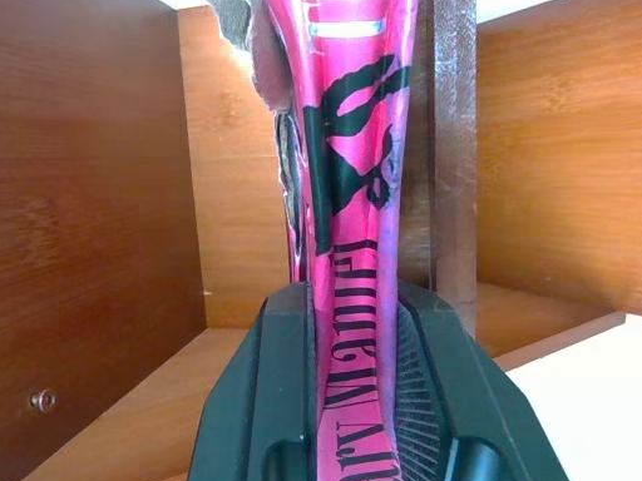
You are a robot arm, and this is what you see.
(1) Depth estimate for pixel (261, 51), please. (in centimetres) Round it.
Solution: About 9 cm.
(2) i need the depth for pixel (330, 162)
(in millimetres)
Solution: I'd estimate 81 mm.
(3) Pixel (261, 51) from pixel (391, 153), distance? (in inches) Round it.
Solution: The distance is about 1 in.
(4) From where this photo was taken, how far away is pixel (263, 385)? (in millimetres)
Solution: 66 mm, roughly.
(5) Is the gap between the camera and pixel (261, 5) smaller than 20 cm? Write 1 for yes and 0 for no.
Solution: 1
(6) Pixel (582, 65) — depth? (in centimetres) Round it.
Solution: Close to 26 cm.
